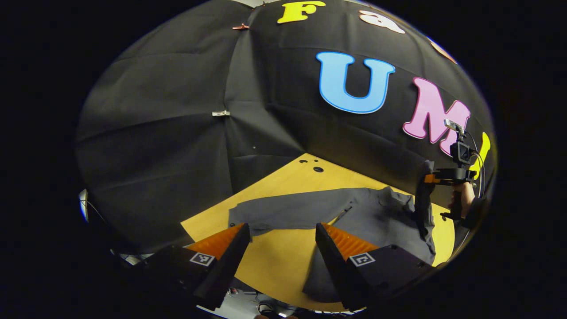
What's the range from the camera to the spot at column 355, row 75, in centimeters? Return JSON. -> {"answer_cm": 42.4}
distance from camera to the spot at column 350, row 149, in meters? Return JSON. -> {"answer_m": 0.640}
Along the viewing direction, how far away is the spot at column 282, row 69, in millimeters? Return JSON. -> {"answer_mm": 589}
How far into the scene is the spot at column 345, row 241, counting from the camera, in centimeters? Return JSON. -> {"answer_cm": 10.6}
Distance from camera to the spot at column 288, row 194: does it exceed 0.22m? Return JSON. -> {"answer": true}
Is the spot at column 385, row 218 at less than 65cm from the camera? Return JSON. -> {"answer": true}
